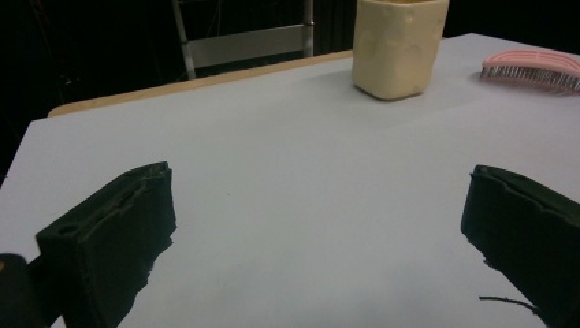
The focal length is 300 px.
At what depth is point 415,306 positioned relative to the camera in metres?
0.164

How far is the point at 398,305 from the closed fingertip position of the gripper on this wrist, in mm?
101

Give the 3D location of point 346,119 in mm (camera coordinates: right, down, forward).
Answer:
(65, -52, 342)

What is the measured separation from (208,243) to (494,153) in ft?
0.878

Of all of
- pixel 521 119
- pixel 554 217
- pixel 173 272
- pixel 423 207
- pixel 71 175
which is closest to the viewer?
pixel 554 217

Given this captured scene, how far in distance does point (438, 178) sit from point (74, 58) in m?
1.790

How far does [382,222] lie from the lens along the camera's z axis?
214 millimetres

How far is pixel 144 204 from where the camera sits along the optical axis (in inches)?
2.92

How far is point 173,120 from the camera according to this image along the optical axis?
351mm

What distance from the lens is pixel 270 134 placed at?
31.9 centimetres

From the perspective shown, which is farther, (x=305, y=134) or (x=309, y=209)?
(x=305, y=134)

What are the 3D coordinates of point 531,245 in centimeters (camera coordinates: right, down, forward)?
(5.6, 1.9, 6.9)

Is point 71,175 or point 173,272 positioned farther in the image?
point 71,175

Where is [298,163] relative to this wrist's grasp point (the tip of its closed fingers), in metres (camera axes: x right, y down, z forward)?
(-0.001, -0.009, 0.162)

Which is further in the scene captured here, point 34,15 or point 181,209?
point 34,15

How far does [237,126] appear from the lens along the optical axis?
33.6cm

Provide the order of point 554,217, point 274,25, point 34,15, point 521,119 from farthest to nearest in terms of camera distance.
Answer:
point 274,25, point 34,15, point 521,119, point 554,217

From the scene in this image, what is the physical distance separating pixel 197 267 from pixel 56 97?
1233 millimetres

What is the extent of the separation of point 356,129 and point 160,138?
0.693 ft

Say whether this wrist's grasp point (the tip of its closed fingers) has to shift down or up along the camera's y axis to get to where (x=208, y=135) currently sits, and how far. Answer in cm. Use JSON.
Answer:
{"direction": "up", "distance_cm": 3.8}

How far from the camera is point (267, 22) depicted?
1.921 metres

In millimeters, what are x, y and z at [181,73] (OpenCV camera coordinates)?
(-629, -529, 1713)

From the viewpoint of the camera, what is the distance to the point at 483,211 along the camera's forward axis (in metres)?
0.082

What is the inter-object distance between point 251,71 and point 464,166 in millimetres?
401

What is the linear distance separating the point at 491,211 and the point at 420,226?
0.140 meters

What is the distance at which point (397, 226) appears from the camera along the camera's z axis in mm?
211

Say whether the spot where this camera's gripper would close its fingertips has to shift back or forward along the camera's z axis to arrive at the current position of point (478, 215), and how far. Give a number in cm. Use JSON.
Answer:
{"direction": "back", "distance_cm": 2.9}
